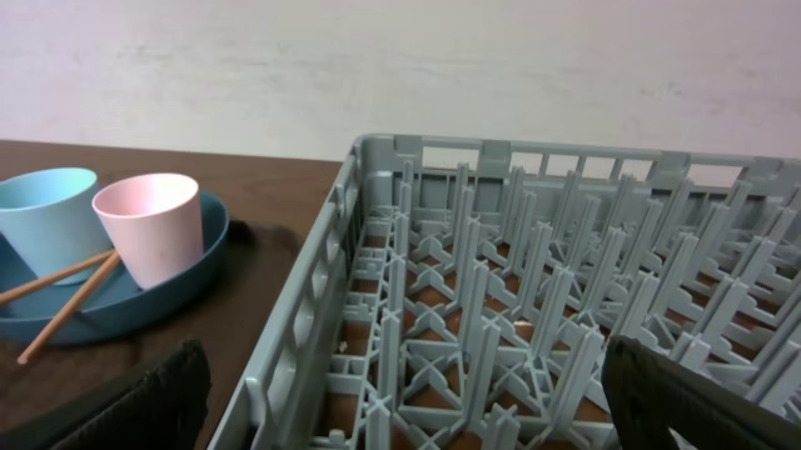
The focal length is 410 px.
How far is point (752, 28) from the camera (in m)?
0.488
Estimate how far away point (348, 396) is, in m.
0.270
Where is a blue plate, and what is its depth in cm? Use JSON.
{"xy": [120, 308], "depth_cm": 27.8}
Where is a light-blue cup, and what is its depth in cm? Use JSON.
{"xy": [51, 229], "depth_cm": 31.3}
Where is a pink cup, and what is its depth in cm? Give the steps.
Location: (140, 233)
Edges: (114, 245), (199, 199)
Apparent size = √((199 - 114)² + (245 - 199)²) = 97 px
Physical size ≈ 7.2 cm
Depth = focal length × physical size / apparent size = 410 × 7.2 / 97 = 30.4 cm
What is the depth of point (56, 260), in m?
0.329
